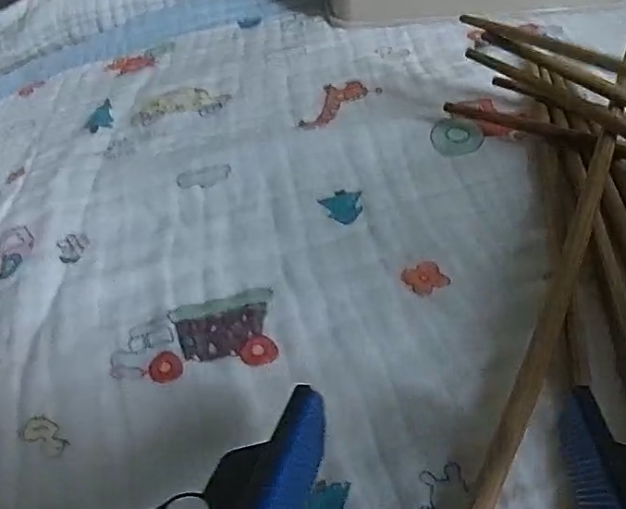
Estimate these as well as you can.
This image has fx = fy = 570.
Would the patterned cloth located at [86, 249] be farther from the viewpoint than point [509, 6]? No.
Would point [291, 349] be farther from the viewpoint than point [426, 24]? No.
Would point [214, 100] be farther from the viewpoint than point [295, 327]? Yes.
